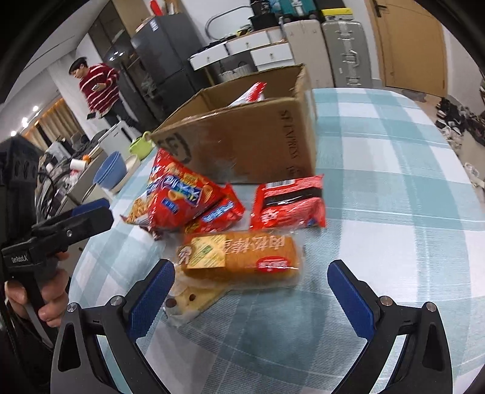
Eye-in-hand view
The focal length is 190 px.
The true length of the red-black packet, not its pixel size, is 0.066m.
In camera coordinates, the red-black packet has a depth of 0.159m.
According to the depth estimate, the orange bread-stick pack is 0.130m from the camera.
